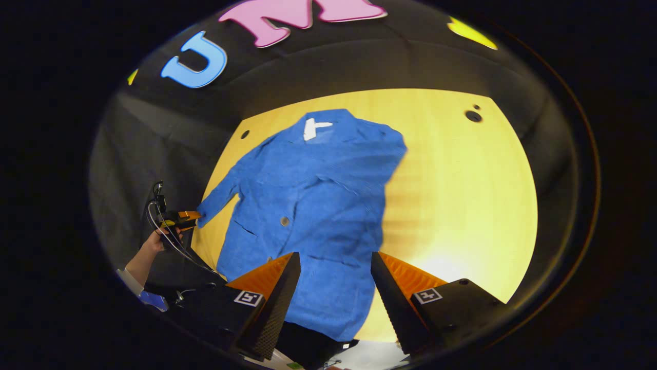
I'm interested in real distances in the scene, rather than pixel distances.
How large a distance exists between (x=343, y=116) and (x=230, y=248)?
559mm

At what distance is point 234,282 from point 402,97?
1.887 feet

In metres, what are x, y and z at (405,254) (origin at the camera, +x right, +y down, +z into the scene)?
(0.133, 0.131, 0.247)

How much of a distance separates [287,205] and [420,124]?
40.3 cm

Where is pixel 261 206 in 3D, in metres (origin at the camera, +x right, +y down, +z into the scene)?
(-0.184, 0.054, 0.411)

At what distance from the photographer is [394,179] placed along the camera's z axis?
313 millimetres

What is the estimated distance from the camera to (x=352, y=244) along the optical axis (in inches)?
11.11

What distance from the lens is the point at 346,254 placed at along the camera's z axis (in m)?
0.279

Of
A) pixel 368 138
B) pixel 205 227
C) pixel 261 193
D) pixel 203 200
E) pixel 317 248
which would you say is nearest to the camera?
pixel 317 248

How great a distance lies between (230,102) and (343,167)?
0.590 m

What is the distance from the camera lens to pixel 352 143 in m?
0.371

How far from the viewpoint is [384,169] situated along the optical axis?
1.024 feet

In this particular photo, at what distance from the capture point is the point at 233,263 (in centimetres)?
37.9

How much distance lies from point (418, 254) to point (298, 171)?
332 millimetres

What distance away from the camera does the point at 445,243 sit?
223 mm

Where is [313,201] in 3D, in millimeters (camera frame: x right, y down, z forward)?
(-35, 31, 353)

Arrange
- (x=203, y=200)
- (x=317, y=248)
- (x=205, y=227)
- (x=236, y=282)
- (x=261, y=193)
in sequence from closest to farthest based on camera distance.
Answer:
(x=236, y=282) < (x=317, y=248) < (x=261, y=193) < (x=205, y=227) < (x=203, y=200)

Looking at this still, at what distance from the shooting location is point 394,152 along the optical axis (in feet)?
1.039

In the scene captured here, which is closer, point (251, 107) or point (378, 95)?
point (378, 95)

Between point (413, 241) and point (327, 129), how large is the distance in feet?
1.245

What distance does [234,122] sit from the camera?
0.656 meters

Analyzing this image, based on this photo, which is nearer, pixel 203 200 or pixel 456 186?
pixel 456 186
